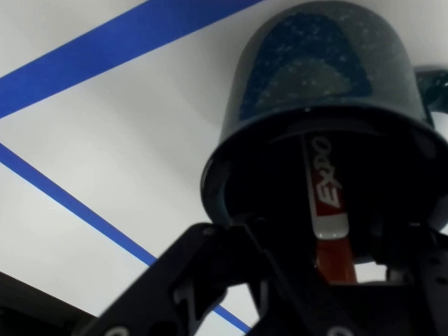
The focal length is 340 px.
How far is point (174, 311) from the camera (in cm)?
8.7
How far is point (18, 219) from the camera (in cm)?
35.5
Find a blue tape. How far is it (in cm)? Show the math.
Location: (159, 21)
Edges: (91, 31), (108, 69)
Size in the image = √((108 − 91)² + (69 − 31)²) = 42 px
Actual size ≈ 2.2 cm
Distance = focal length × actual size / size in the image = 340 × 2.2 / 42 = 17.8 cm
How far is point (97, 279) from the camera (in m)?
0.460
